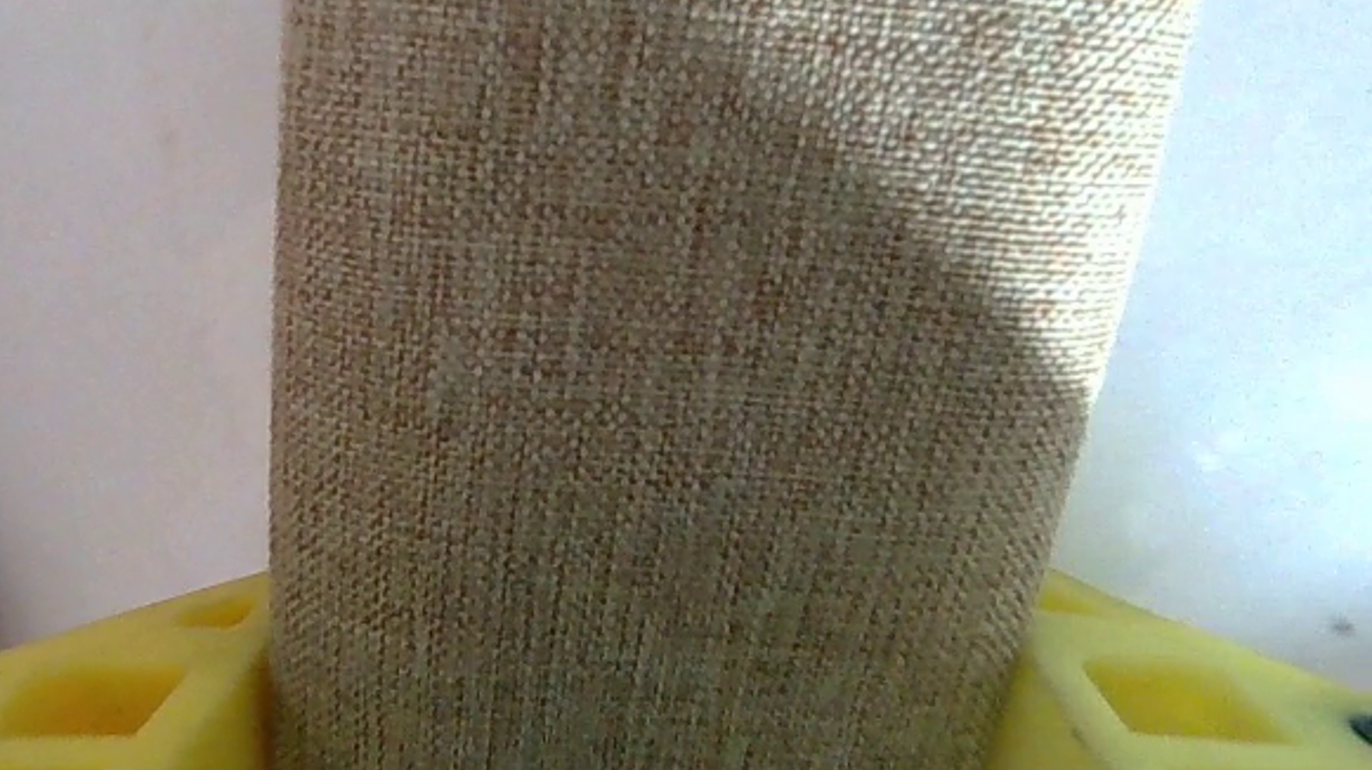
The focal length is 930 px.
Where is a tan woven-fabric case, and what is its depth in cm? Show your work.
Position in the image: (711, 235)
Edges: (277, 281), (1125, 281)
Apparent size = 1125 - 277 = 848 px
Real size: about 5.8 cm
Depth = focal length * real size / apparent size = 930 * 5.8 / 848 = 6.4 cm
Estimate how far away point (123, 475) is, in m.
0.125
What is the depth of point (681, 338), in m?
0.062
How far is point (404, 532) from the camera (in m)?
0.064
